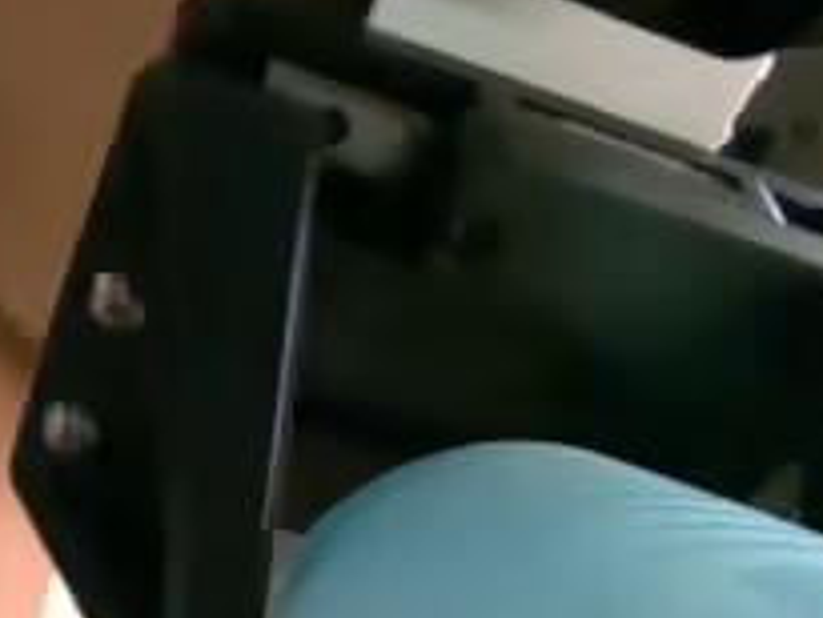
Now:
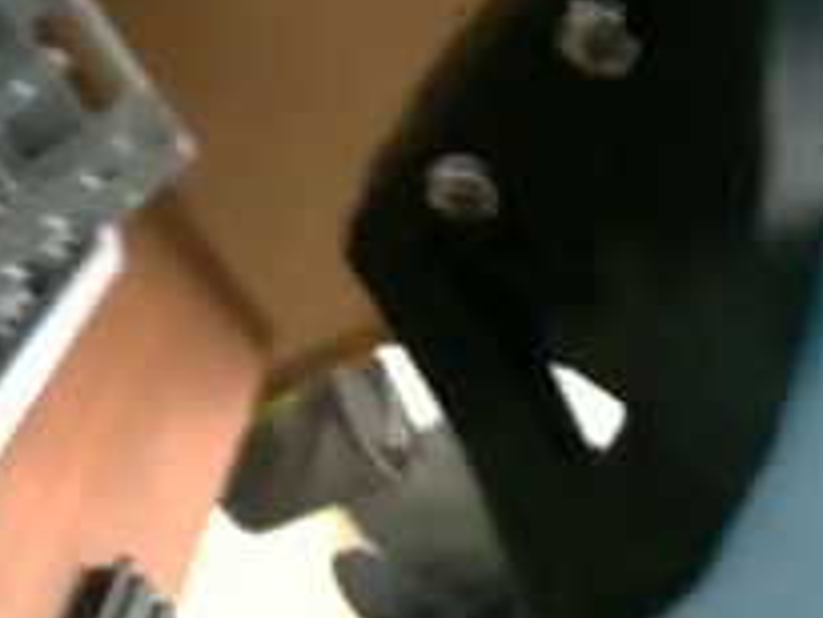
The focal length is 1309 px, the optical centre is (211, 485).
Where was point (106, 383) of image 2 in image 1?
out of view
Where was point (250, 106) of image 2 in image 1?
[25, 182]
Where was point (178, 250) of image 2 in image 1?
out of view
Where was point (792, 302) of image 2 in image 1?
moved
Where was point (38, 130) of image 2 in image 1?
out of view
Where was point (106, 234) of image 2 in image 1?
out of view
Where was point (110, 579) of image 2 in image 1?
out of view
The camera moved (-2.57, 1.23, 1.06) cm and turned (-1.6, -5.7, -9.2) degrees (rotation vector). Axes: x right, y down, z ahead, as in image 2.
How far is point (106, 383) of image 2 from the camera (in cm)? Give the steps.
Match in image 1: out of view, so can't triangulate
Depth by eye ≈ 74.7 cm
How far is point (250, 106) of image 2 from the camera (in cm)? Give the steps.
Match in image 1: (25, 182)
Lens distortion: small
With the camera's turn undone = (25, 182) rotated by (1.6, 5.7, 9.2) degrees = (209, 130)
Disparity in x = 209 - 250 = -41 px
Pixels from centre = 209 - 211 = -2 px
Depth = (focal length × move right - pixels from centre × move ahead) / disparity = (1309 × (-2.57) - (-2) × 1.06) / (-41) = (-3364.13 - (-2.12)) / (-41) = -3362.01 / (-41) = 82.0 cm
